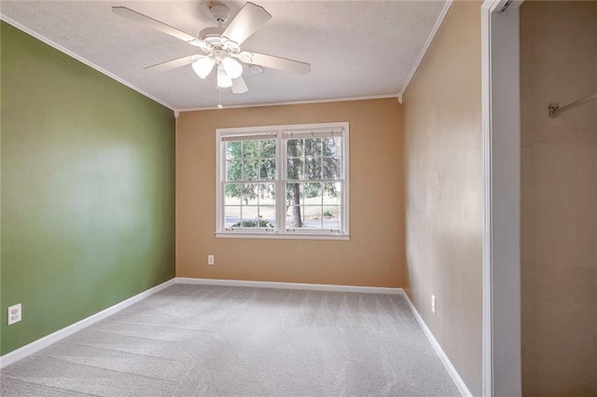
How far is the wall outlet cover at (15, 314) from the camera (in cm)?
212.7
